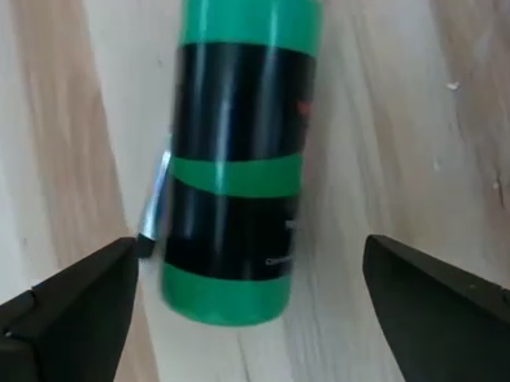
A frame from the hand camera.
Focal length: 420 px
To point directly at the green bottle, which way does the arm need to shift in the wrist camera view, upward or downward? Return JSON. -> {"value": "up"}
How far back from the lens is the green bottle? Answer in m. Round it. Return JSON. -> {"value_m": 0.09}
